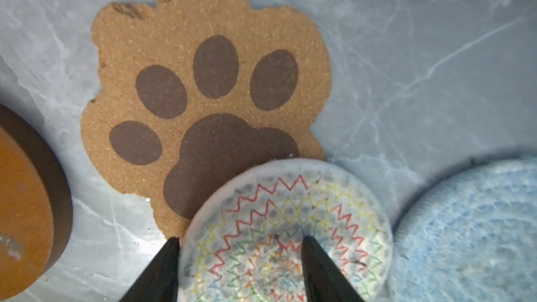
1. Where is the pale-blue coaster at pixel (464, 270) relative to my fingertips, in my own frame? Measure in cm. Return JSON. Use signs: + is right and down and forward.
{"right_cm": 11.5, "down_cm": 1.9, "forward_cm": 0.0}
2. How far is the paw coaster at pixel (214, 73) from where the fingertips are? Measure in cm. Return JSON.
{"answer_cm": 7.6}
